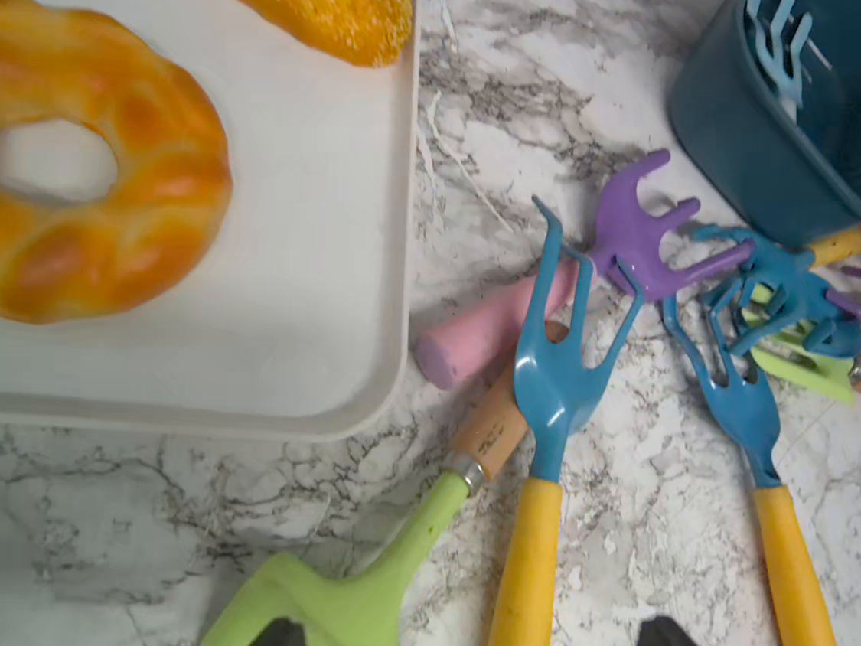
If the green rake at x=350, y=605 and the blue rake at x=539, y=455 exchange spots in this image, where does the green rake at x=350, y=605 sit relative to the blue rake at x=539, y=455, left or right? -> Right.
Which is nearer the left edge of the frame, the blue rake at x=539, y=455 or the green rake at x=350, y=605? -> The green rake.
